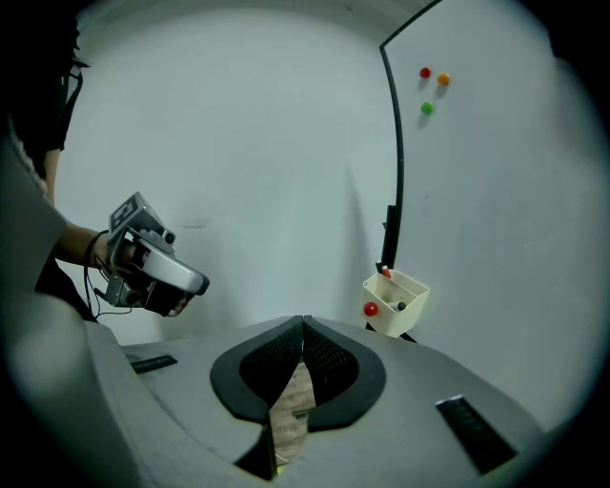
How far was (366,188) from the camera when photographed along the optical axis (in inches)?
31.22

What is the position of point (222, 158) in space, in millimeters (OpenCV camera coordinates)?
(-369, -366, 541)

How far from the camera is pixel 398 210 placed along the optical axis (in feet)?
1.046

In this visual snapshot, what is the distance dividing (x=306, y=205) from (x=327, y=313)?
69.6 cm

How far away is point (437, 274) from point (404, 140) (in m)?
0.321

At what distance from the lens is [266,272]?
27.78 inches

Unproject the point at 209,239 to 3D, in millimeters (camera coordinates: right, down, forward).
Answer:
(-441, -3, 591)

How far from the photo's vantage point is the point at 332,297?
870 mm

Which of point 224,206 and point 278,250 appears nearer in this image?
point 224,206

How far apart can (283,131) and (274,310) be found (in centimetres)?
94.6

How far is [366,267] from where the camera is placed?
0.910m

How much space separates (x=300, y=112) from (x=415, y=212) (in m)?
0.724

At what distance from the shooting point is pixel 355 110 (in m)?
0.672

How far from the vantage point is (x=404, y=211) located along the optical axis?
30.5 centimetres

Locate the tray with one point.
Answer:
[395,303]

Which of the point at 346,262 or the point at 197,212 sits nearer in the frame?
the point at 197,212

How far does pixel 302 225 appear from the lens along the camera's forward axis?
718 mm

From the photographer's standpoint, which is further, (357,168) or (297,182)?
(357,168)
